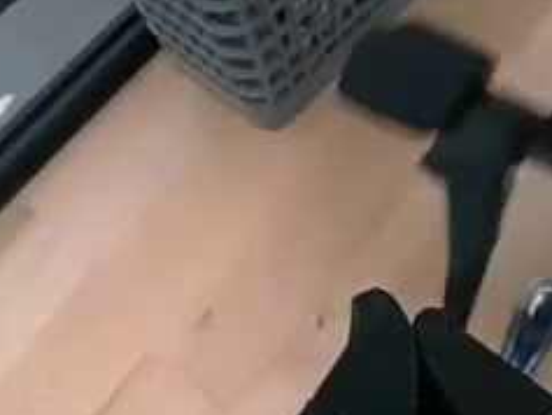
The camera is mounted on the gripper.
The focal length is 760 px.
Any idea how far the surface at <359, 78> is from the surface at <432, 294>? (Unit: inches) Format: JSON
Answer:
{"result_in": 5.0}
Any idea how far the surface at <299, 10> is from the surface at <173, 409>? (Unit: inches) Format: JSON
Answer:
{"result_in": 7.1}
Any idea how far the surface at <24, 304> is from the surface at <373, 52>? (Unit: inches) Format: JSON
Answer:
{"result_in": 8.7}
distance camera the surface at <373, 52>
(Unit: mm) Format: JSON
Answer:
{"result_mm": 231}
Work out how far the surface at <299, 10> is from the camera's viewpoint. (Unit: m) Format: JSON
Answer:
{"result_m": 0.334}
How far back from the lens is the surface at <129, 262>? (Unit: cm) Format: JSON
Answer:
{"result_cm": 36.4}
